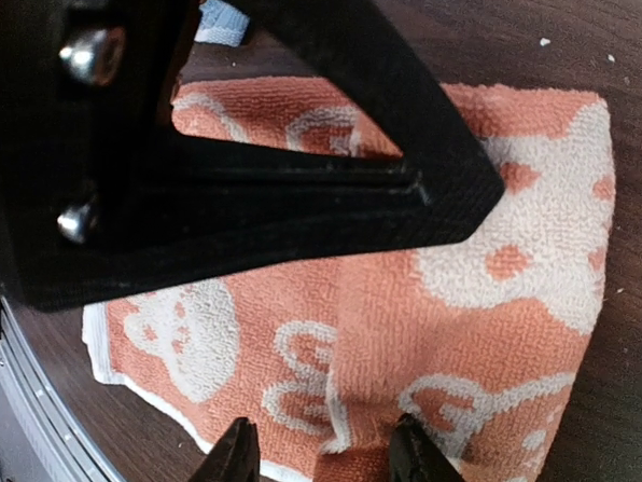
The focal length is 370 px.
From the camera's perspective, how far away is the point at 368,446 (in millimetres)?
87

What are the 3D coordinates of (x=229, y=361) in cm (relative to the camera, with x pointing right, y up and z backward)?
(-2.9, -3.9, -11.1)

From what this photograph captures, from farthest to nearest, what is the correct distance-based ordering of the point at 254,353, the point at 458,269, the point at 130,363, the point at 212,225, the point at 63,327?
1. the point at 63,327
2. the point at 130,363
3. the point at 254,353
4. the point at 458,269
5. the point at 212,225

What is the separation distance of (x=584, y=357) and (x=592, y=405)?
0.61 inches

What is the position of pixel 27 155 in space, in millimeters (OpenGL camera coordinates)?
(-29, 8, -28)

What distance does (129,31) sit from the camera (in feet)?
0.088

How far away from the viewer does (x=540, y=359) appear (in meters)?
0.066

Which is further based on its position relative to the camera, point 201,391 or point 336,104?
point 201,391

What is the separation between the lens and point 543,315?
6.6 centimetres

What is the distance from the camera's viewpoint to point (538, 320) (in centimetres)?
6.6

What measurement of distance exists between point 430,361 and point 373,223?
42 mm

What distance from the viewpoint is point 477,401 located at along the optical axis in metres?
0.071

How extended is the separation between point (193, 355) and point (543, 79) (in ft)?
0.470

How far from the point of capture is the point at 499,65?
3.58 inches

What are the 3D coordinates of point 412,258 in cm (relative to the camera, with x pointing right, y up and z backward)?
(2.0, -0.4, -7.8)

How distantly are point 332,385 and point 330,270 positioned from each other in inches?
1.23

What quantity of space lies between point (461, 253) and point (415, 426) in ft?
0.148

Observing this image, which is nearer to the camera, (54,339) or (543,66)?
(543,66)

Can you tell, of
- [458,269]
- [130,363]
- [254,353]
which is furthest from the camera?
[130,363]

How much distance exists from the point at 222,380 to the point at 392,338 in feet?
0.204

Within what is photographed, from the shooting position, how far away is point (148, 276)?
46mm

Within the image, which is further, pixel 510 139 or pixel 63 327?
pixel 63 327

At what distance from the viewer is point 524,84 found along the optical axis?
8.8cm
